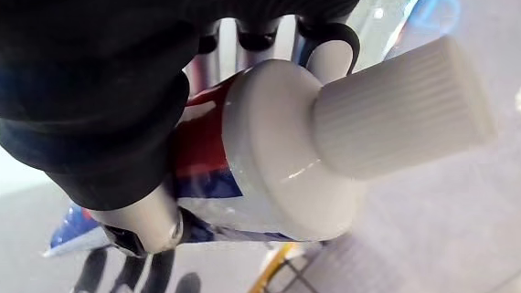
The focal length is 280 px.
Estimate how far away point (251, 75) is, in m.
0.07
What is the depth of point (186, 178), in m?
0.09
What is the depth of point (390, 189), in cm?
46.2
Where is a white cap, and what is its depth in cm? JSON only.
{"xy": [399, 111], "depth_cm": 5.8}
